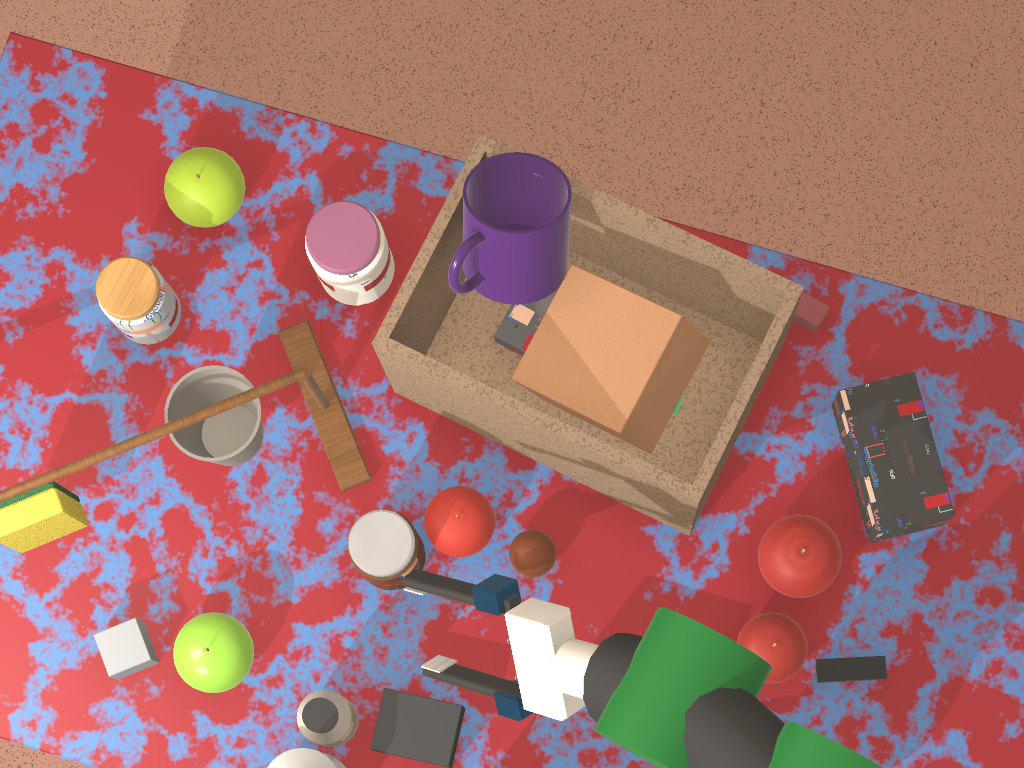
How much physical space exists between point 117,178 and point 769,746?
886mm

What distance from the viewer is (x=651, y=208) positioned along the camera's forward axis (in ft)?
9.616

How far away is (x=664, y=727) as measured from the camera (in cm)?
178.4

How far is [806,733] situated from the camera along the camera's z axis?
1719mm

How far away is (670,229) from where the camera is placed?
201.0cm

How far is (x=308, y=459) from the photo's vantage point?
220.8 centimetres

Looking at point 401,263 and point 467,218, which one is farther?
point 401,263

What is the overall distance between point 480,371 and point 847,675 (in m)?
0.429

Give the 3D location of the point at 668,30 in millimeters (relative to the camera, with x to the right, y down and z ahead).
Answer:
(192, -435, 2972)

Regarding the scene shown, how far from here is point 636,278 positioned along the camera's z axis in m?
2.208

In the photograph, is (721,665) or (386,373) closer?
(721,665)

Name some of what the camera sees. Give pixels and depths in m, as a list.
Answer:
- block (851, 669): 2.142 m
- sponge (40, 517): 2.062 m

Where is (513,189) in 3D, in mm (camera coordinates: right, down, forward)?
(1, -164, 2043)

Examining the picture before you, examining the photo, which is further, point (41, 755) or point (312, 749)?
point (41, 755)

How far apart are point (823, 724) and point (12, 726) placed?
72.6cm

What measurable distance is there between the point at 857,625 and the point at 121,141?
816mm

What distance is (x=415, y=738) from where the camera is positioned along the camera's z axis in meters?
2.109

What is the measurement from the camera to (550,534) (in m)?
2.187
